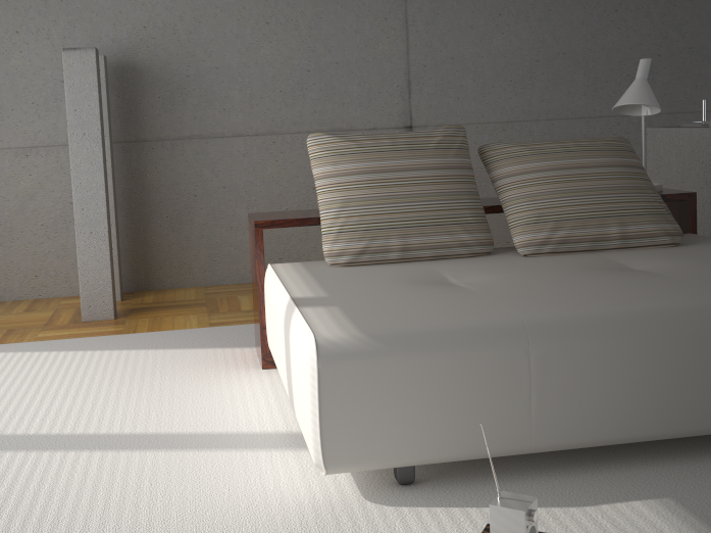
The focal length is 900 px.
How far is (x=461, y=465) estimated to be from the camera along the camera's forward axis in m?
3.11

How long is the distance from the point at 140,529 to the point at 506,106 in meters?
4.95

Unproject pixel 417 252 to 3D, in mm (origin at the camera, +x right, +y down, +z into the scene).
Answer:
(278, -64, 4068)

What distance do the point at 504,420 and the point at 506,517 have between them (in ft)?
2.17

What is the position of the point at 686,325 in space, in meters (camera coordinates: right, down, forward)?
(1.06, 0.18, 2.96)

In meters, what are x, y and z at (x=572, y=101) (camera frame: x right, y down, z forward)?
(1.67, -1.27, 6.96)

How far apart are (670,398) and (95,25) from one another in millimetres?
4806

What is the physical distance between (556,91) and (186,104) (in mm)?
2819

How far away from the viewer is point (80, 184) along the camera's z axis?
5451mm

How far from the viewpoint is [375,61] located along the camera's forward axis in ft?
21.8

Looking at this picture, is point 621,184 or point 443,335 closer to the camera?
point 443,335

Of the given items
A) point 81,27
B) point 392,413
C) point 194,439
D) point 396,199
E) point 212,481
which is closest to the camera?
point 392,413

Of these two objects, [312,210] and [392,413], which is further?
[312,210]

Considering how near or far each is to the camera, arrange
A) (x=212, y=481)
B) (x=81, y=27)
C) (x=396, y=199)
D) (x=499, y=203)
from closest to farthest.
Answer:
1. (x=212, y=481)
2. (x=396, y=199)
3. (x=499, y=203)
4. (x=81, y=27)

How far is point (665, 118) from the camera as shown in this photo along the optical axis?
7126 mm

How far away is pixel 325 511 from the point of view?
2.79 m

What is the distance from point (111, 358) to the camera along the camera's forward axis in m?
4.67

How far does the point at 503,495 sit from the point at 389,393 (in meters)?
0.59

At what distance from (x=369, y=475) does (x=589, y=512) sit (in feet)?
2.33

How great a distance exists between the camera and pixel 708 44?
7100 millimetres

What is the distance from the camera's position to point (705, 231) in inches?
220

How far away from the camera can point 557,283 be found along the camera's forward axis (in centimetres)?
345

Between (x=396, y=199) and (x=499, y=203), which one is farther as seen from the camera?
(x=499, y=203)
